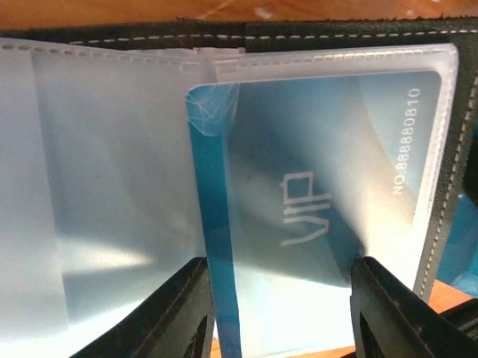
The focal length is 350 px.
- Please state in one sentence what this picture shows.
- The picture shows a blue and white VIP card in a clear sleeve with dark stitched edging, with black gripper fingers in the foreground.
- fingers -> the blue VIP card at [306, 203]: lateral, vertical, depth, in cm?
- It needs 0.6 centimeters to the right, 2.5 centimeters up and 0.0 centimeters back.
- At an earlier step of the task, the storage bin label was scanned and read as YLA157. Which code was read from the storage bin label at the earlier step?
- The code read from the storage bin label was YLA157.
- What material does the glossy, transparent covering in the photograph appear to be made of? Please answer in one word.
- Plastic
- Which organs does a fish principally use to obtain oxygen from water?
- A fish principally uses its gills to obtain oxygen from water.
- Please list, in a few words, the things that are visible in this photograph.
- Blue VIP card, clear sleeves, dark stitched edging, black gripper fingers
